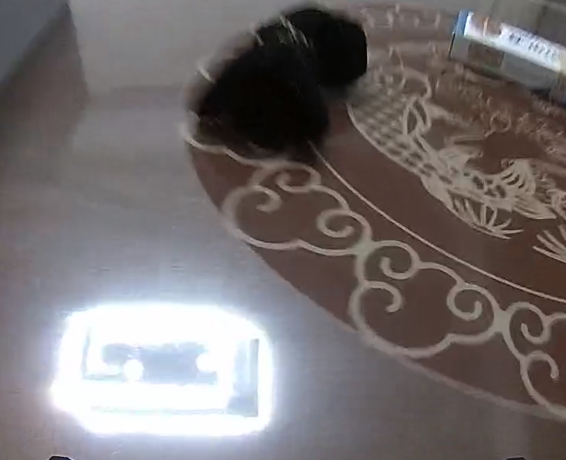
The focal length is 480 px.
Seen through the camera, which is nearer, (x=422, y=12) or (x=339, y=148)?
(x=339, y=148)

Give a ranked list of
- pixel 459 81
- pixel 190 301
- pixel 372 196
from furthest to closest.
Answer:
pixel 459 81 → pixel 372 196 → pixel 190 301

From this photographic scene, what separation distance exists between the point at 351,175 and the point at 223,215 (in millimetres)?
59

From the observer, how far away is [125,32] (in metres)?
0.298

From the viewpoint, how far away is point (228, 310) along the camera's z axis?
15.9 centimetres

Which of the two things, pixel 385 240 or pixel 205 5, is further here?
pixel 205 5

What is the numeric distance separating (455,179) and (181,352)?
14.4 cm

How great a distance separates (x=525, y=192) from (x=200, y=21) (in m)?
0.233

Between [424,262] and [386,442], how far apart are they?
0.241 ft

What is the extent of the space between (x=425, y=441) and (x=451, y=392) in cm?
2.0

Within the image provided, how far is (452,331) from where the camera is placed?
15.9cm

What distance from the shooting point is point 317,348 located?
0.152 m

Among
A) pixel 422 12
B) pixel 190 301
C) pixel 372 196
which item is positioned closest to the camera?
pixel 190 301

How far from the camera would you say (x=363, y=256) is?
7.01 inches

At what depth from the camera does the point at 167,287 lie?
0.538ft

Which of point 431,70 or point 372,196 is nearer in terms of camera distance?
point 372,196

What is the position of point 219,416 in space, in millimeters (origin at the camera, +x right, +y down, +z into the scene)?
(-19, 56, 135)

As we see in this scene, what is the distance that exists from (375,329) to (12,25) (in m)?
0.259

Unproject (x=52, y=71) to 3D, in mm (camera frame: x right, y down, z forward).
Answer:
(-141, -104, 264)

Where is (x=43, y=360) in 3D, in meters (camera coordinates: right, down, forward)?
(-0.081, 0.041, 0.142)

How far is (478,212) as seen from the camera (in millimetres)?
199

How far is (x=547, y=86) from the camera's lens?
27.2 cm

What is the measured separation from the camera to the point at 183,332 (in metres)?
0.153
